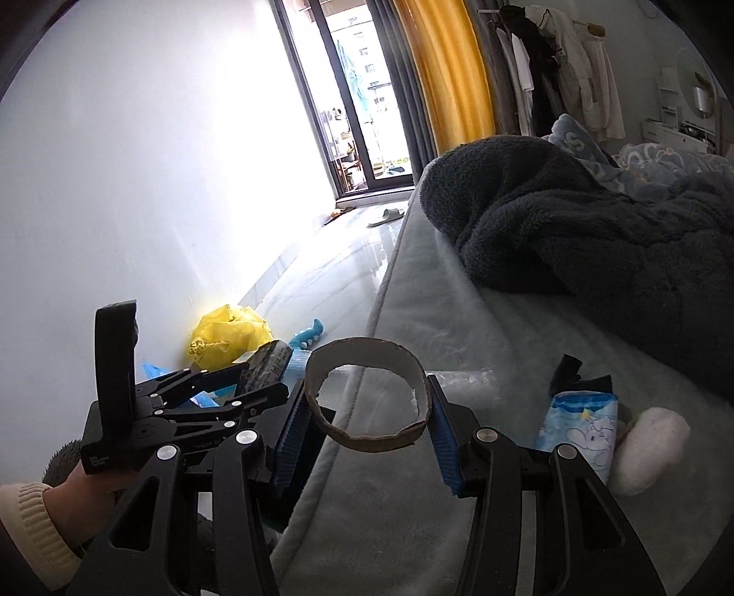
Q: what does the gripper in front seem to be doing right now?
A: holding a ring between its jaws
Q: How much distance separates the camera from the cardboard roll core at column 367, row 399? Tell me briefly.
A: Around 25.0 centimetres.
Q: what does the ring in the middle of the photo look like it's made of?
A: it looks like it's made of cardboard.
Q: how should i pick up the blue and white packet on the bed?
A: grip it gently by the sides, it looks soft
Q: So how far away from us is the spot at column 323, row 447 in this picture? Tell me briefly.
A: Around 22.1 centimetres.
Q: What distance separates the spot at column 347, row 512 from the camera? Tell me briefly.
A: I'd say 16.3 centimetres.
